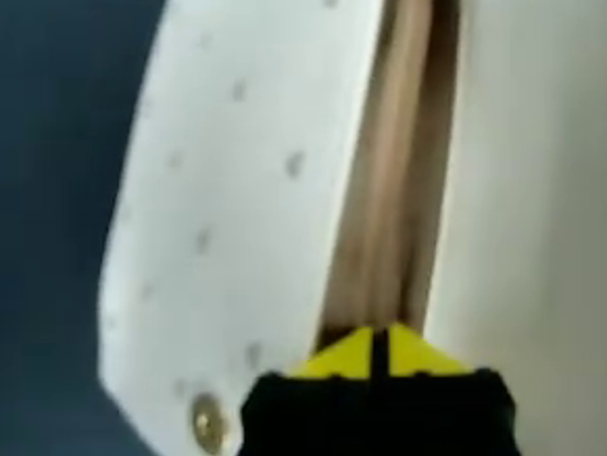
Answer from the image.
The distance from the camera to point (86, 363) is 204 mm.
The distance between the lens and point (71, 361) is 201 mm.
Point (42, 53) sits 179 mm from the camera.
The depth of point (59, 196) is 192 mm.
The distance between the lens and point (59, 3) is 178 mm.
Measured from the camera, point (82, 115) is 192 mm away.
The range from the camera to point (32, 327) is 192 mm.
The real-world distance between point (42, 53) and point (82, 115) is approximately 39 mm.
